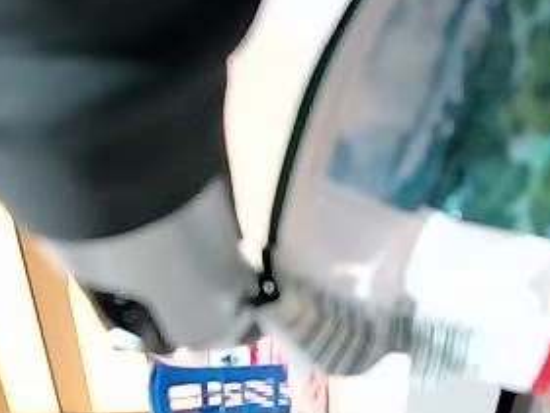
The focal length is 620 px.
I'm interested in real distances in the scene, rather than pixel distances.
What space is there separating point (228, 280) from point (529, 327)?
0.048 metres

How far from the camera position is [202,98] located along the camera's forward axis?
72 millimetres

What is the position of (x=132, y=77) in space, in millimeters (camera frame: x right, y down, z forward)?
(-15, -13, 65)

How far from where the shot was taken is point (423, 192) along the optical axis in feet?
0.318

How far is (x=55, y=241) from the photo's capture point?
0.282 ft

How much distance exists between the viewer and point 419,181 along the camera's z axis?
3.80 inches

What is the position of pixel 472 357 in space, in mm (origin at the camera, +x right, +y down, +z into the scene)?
(31, 23, 94)

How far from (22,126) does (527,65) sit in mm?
69

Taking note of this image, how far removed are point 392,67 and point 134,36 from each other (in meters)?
0.047

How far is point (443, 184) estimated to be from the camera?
0.096 m

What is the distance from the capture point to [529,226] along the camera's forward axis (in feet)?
0.303

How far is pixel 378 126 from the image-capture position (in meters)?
0.097

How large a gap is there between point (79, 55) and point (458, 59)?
5.7 cm

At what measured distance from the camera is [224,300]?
101 millimetres

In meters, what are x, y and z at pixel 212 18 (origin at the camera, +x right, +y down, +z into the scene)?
(-0.007, -0.020, 0.066)

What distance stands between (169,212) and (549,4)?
0.063 meters

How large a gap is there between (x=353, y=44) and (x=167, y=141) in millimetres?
39

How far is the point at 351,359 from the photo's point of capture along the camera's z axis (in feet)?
0.322
